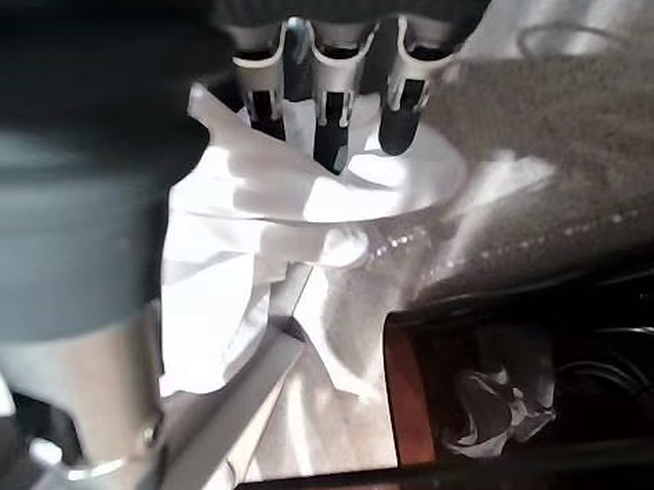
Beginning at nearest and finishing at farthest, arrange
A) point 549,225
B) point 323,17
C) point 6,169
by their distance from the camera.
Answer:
1. point 6,169
2. point 323,17
3. point 549,225

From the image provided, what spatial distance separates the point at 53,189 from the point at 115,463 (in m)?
0.058

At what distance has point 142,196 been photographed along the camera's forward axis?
0.059 m

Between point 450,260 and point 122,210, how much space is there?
1.824 feet

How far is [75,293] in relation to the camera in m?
0.061

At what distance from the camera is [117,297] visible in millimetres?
65

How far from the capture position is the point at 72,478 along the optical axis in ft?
0.255

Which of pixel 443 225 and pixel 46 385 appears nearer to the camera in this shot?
pixel 46 385

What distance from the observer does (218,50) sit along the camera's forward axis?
0.059 meters

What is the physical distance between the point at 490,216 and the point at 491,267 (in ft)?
0.210

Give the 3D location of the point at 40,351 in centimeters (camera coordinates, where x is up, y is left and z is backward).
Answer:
(-1.7, 4.6, -6.4)

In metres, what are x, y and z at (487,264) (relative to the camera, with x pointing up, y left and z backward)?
(-0.025, -0.192, -0.555)

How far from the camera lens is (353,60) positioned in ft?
0.468

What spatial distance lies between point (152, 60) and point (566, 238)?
518 mm

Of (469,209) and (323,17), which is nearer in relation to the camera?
(323,17)

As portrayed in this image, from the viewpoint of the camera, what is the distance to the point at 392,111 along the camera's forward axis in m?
0.156

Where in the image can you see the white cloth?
[228,235]

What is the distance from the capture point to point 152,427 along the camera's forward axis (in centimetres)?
8.3
